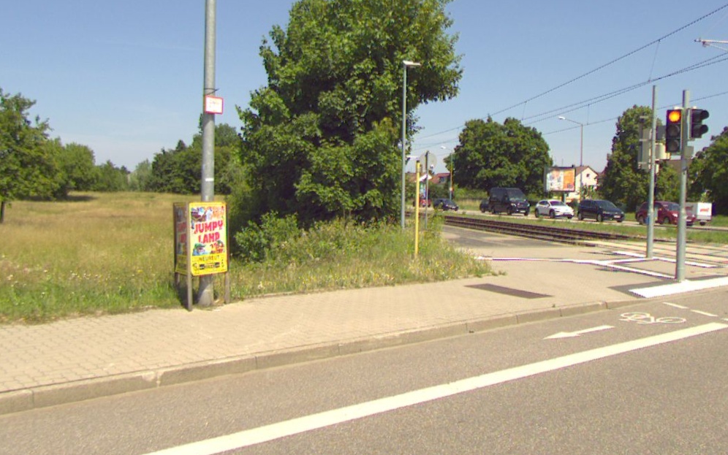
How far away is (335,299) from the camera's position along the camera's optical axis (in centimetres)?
960

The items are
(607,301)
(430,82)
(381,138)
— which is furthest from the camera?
(430,82)

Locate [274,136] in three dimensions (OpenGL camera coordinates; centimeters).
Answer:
(-299, 288, -2381)

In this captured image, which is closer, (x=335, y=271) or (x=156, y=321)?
(x=156, y=321)

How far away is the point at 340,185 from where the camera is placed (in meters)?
22.4

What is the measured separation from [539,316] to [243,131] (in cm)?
2076

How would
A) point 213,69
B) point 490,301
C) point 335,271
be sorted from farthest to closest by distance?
point 335,271, point 490,301, point 213,69

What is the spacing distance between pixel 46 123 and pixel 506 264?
123 feet

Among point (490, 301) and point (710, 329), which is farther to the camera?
point (490, 301)

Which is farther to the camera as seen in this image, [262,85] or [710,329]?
[262,85]

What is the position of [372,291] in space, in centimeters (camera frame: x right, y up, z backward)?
(10, -87, -1038)

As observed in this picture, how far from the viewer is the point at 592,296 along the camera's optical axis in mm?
11097

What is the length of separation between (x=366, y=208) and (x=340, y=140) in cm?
249

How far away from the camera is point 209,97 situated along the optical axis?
8718 millimetres

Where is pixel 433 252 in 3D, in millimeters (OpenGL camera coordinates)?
(1341, -468, -14389)

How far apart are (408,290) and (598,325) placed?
268cm

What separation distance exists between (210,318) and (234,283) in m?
1.84

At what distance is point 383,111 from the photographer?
2369 centimetres

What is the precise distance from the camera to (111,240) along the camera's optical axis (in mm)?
31330

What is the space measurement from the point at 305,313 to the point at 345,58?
1661 cm

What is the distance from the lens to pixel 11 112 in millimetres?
41672

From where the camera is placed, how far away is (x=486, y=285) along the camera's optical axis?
38.0 ft

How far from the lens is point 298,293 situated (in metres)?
9.89
